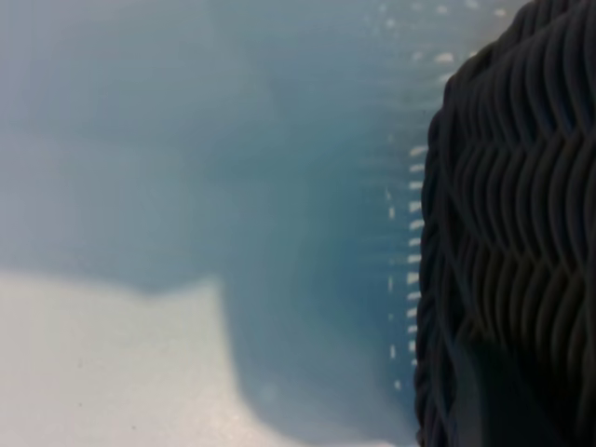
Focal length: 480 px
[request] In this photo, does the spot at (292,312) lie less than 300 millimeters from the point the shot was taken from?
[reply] Yes
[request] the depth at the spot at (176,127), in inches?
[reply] The depth is 7.0 inches.
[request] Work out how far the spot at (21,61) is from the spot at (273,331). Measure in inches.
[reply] Estimated: 5.3 inches.
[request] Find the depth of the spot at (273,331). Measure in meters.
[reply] Approximately 0.194 meters.
